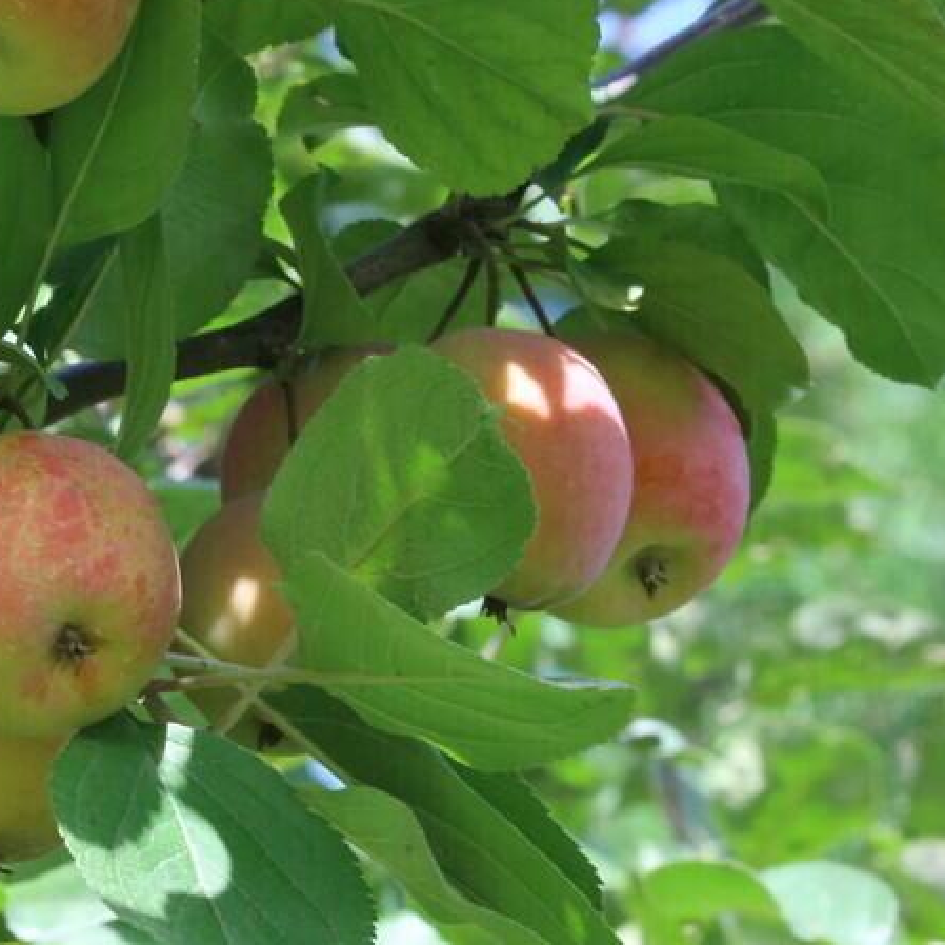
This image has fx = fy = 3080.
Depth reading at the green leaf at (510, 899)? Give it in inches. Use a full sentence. The estimated depth of the green leaf at (510, 899) from the camera is 21.2 in.
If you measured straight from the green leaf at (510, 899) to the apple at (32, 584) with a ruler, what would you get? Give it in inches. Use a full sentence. The distance separating the green leaf at (510, 899) and the apple at (32, 584) is roughly 4.0 in.
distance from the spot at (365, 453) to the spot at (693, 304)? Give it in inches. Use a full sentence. The distance separating the spot at (365, 453) and the spot at (693, 304) is roughly 5.2 in.
